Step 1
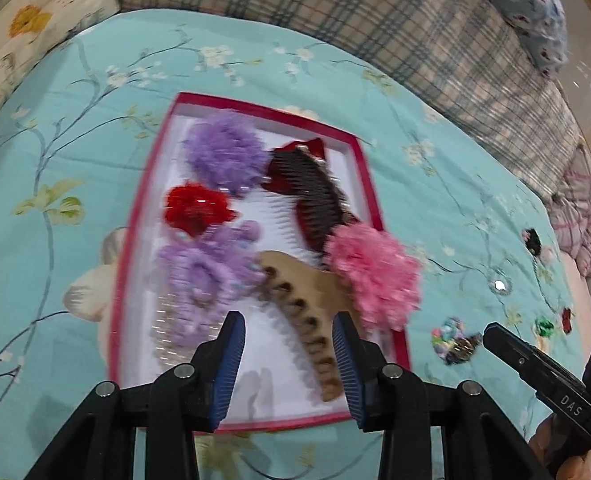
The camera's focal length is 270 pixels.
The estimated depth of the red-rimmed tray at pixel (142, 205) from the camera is 0.180 m.
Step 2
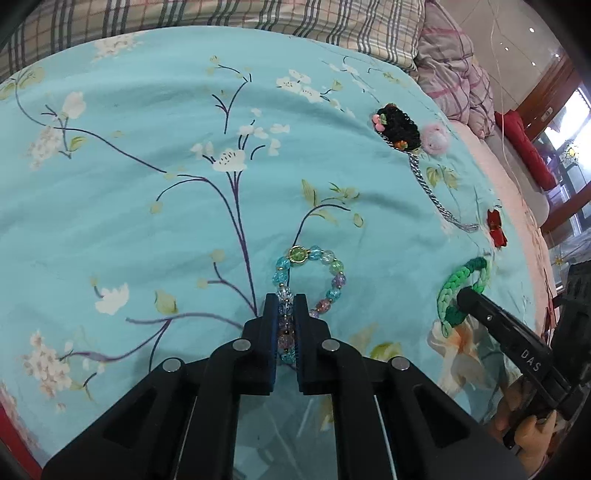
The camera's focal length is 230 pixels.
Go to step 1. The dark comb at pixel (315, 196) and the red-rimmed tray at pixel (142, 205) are 0.143 m apart.
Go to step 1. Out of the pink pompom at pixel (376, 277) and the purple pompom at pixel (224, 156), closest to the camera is the pink pompom.
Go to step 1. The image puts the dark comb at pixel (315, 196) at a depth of 0.237 m.
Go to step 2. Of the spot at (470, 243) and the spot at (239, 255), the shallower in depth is the spot at (239, 255).
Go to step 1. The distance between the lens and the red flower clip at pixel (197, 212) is 0.180 m.
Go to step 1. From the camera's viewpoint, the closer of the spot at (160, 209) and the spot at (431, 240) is the spot at (160, 209).
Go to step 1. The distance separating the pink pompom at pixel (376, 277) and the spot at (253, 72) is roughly 0.293 m.
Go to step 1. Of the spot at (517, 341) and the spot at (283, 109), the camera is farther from the spot at (283, 109).
